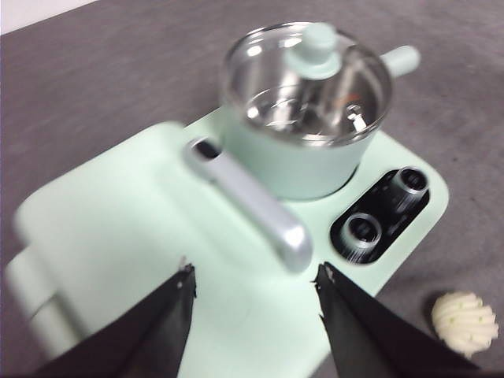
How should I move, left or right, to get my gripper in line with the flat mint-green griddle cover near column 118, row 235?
Left
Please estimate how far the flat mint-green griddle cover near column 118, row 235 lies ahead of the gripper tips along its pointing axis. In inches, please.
6.0 inches
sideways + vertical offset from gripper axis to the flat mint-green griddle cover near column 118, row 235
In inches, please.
Left 4.4 inches; down 2.5 inches
